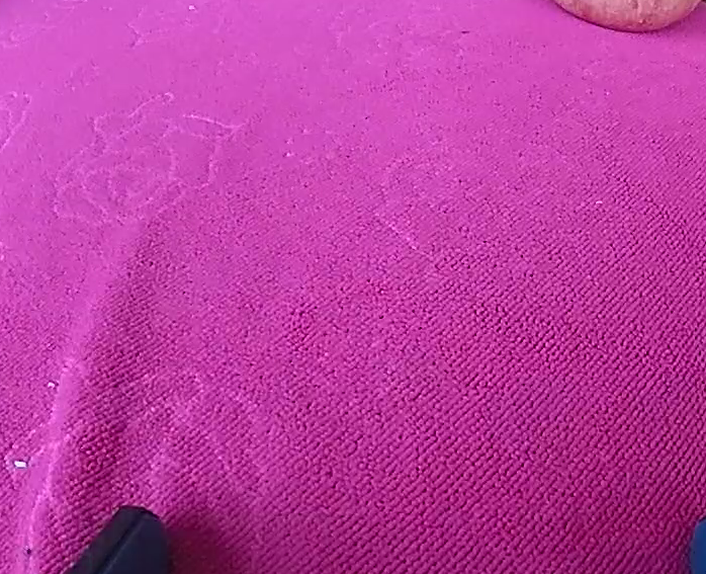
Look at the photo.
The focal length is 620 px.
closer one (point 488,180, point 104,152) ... Point 488,180
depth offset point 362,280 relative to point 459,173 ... -2.0 cm
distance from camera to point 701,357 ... 11.3 cm
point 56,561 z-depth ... 9.4 cm
